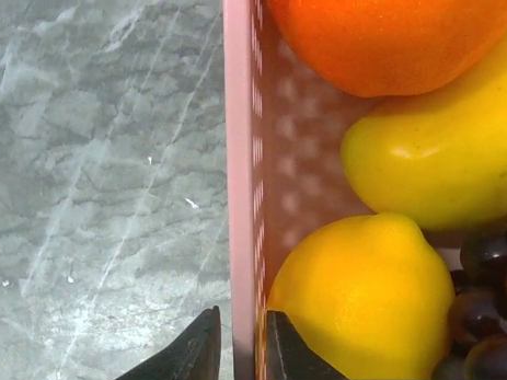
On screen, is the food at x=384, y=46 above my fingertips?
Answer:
yes
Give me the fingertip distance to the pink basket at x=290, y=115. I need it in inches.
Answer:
3.4 in
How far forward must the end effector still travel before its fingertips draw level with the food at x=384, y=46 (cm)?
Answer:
3.9 cm
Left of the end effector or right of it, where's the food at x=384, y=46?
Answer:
right
